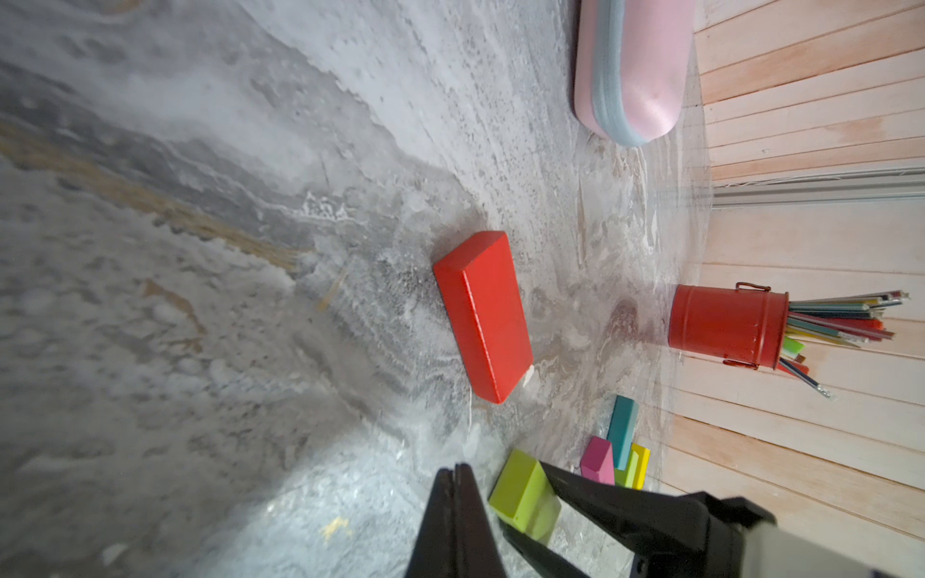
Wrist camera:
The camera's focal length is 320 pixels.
left/right distance from the fingertips to the red brick at pixel 482,315
(Unit: millimetres) Answer in JSON. Positive means right.
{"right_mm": 10}
If the end effector travels 70 mm straight along where it's pointed, does it stop short of the red brick at pixel 482,315? Answer in JSON.
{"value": false}
